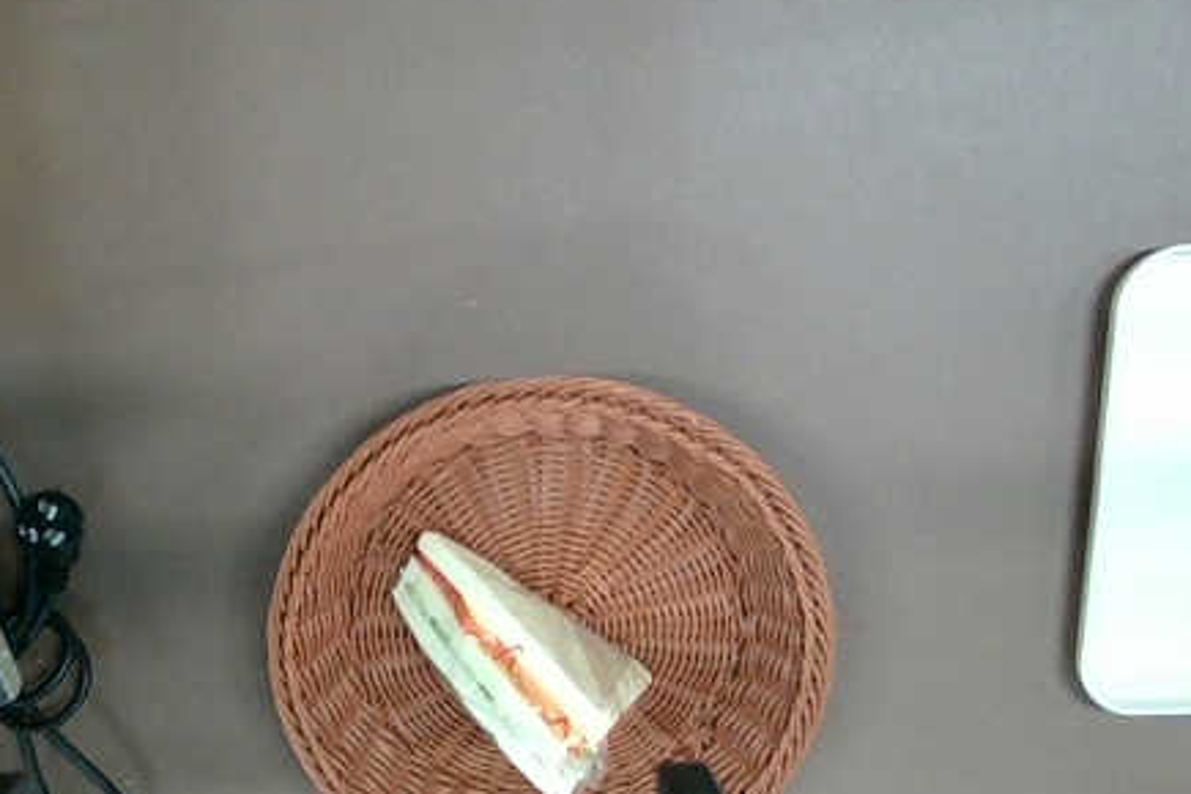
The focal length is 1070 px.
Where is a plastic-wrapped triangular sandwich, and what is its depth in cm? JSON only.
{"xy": [535, 677], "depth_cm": 50.3}
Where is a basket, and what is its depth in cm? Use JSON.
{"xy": [614, 499], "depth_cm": 56.8}
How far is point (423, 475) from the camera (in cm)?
57.2
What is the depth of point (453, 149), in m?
0.547
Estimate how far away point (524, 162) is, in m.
0.548
